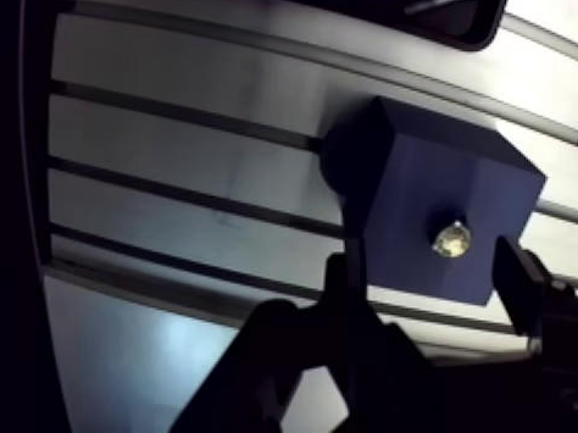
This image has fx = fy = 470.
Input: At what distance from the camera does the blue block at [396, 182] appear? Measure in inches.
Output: approximately 7.8 in
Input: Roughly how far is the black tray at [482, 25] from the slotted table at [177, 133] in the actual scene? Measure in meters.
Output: approximately 0.178 m
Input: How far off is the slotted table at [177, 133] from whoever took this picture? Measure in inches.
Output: approximately 10.0 in
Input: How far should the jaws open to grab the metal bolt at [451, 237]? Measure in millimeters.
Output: approximately 16 mm
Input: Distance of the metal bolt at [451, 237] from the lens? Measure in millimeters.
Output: approximately 200 mm
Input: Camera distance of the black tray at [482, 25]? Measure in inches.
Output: approximately 8.7 in
